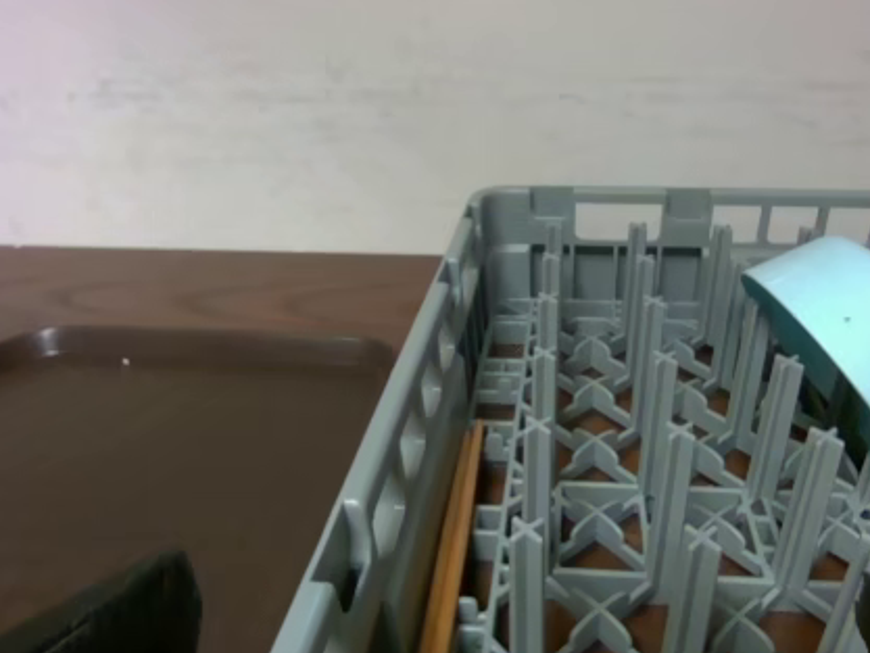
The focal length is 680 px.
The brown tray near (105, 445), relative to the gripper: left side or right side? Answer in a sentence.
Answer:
Relative to the end effector, the brown tray near (105, 445) falls on the left.
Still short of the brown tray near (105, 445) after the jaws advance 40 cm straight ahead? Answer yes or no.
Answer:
No.
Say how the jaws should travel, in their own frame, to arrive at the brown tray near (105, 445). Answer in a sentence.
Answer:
Shift 23.8 cm to the left, 13.5 cm down and 25.5 cm forward.
